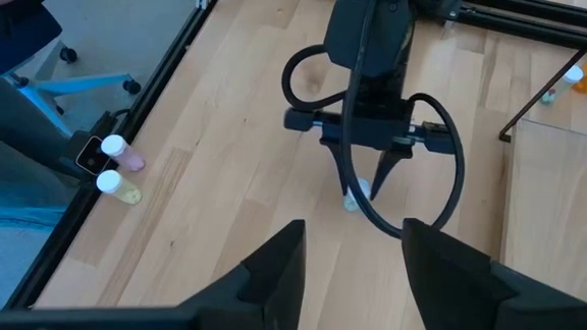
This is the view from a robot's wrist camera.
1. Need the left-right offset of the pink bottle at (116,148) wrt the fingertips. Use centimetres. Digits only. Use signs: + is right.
-26.9
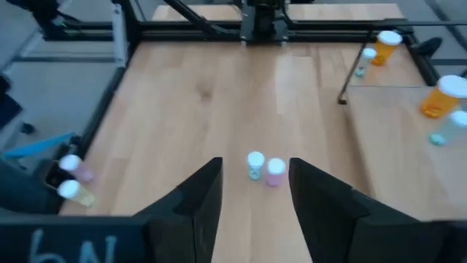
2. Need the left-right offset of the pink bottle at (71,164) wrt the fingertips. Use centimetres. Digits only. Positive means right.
-27.8
